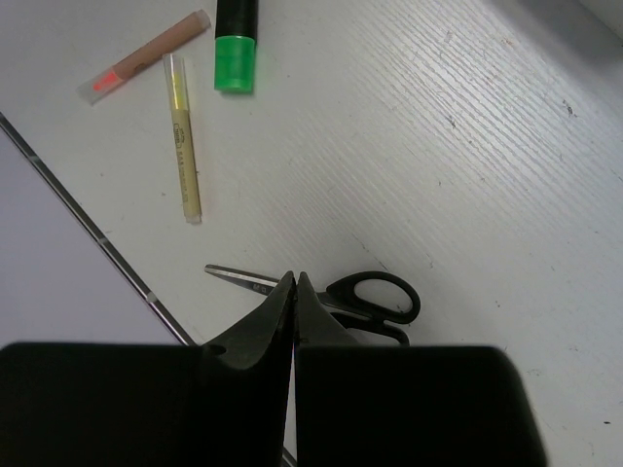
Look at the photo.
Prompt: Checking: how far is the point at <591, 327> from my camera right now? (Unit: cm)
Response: 22.2 cm.

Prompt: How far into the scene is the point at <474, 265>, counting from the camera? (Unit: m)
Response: 0.235 m.

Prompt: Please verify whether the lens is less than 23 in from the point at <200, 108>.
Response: Yes.

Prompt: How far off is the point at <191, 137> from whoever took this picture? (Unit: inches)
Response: 10.9 in.

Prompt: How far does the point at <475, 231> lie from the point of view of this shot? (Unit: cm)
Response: 23.2 cm.

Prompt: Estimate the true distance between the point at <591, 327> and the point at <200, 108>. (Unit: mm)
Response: 289 mm.

